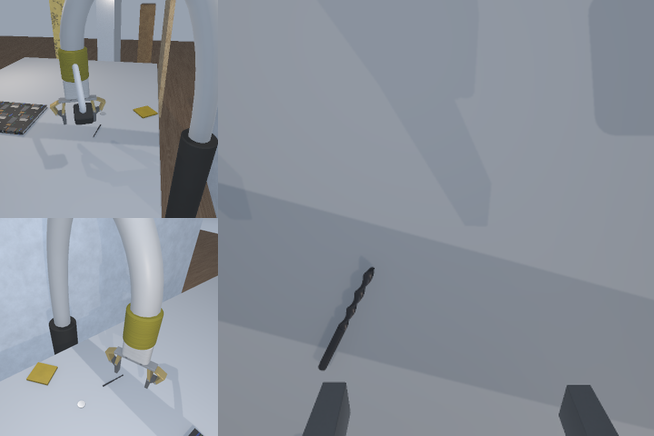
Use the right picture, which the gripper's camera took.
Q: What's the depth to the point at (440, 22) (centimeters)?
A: roughly 10.2 centimeters
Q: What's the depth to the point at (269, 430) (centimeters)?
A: roughly 19.3 centimeters
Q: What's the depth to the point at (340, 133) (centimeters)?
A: roughly 11.6 centimeters
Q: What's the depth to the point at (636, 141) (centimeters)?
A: roughly 11.9 centimeters
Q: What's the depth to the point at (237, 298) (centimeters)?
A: roughly 14.9 centimeters
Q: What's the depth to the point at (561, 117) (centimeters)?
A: roughly 11.5 centimeters
